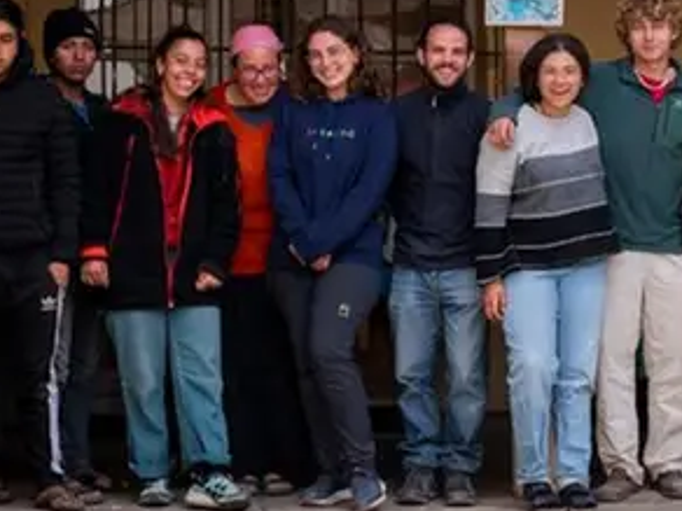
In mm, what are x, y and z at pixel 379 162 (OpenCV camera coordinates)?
(139, -338, 8263)

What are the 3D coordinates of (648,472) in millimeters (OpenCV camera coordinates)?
(1173, 834, 8700)

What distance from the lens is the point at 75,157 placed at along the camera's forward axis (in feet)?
27.5

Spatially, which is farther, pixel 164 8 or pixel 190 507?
pixel 164 8

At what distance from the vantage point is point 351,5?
10.9 metres

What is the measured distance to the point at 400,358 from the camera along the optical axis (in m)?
8.37

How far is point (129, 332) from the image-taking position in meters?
8.39

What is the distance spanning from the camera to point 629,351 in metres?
8.43

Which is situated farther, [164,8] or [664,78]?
[164,8]

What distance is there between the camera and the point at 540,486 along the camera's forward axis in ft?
27.2

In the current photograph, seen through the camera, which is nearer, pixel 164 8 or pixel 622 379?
pixel 622 379

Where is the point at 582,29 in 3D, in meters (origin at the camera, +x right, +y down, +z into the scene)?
(1.18, -1.11, 11.05)

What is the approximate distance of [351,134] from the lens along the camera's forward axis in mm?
8261

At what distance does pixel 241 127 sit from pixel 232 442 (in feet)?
3.93

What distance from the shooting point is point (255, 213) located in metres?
8.52

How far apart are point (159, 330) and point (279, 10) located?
2865 mm

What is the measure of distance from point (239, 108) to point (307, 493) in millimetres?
1449

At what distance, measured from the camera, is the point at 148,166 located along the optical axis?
8.39 m

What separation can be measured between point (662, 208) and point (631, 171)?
0.18m

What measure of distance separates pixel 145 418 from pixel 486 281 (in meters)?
1.34

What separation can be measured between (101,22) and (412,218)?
2912 mm
